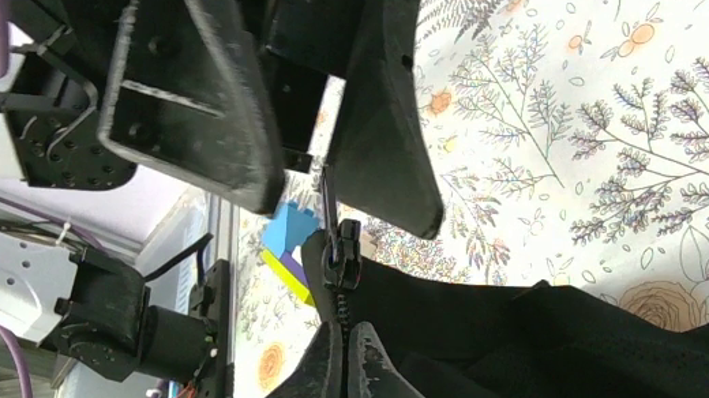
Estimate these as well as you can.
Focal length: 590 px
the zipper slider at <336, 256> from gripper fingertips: 20 mm
